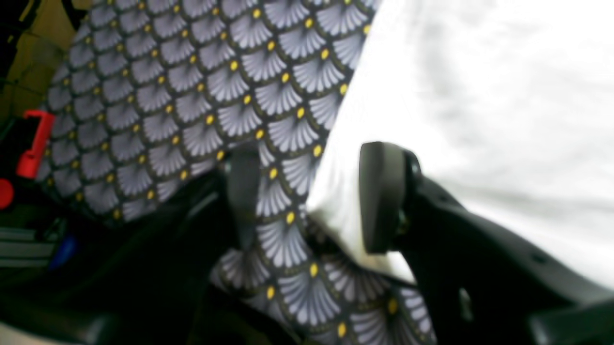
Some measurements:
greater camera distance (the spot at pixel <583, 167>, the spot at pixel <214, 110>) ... The spot at pixel <214, 110>
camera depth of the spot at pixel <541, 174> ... 12 cm
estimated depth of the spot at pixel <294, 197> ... 14 cm
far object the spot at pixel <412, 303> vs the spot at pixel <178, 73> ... The spot at pixel <178, 73>
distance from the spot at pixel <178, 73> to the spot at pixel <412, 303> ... 21 cm
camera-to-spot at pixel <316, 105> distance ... 15 cm
